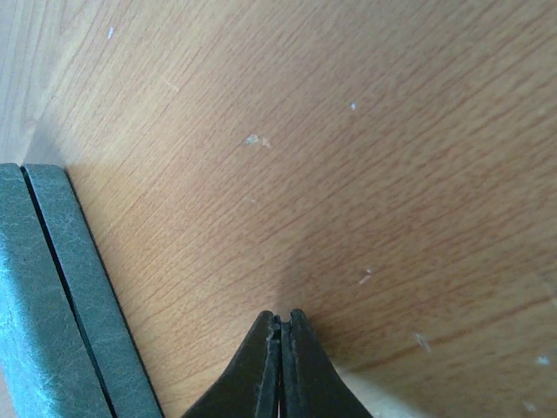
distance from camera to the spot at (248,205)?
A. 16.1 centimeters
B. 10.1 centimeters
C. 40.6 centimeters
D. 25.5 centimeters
B
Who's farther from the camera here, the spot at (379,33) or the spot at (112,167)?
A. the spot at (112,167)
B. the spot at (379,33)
A
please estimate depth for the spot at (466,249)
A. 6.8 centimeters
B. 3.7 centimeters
A
